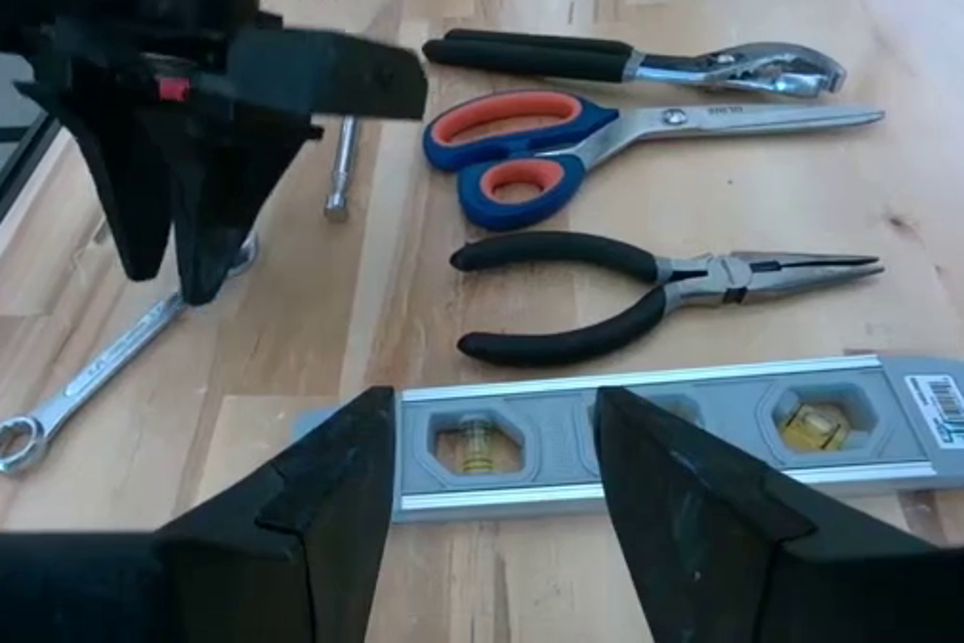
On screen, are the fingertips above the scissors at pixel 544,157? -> No.
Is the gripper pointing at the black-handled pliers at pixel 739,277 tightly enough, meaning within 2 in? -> no
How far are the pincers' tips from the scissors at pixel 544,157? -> 18.2 cm from the fingertips.
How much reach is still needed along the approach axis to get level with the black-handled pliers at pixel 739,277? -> Roughly 11.7 cm.
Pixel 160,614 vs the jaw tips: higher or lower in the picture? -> In the picture, pixel 160,614 appears lower than the jaw tips.
